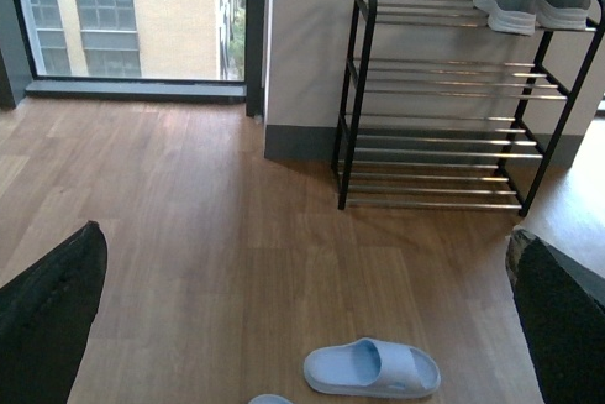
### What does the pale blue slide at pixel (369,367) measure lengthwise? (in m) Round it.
0.23

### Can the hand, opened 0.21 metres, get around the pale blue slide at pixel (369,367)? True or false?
True.

